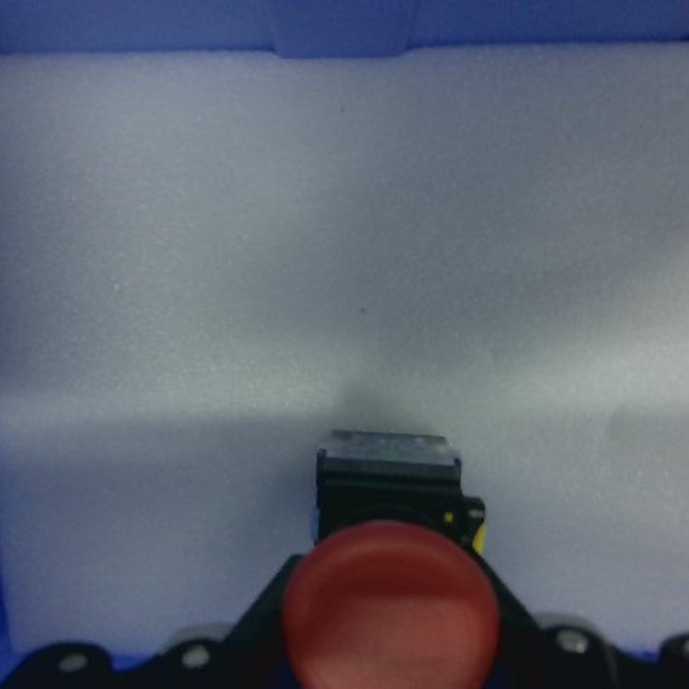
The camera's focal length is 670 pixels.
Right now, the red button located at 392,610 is 39 mm from the gripper tips.
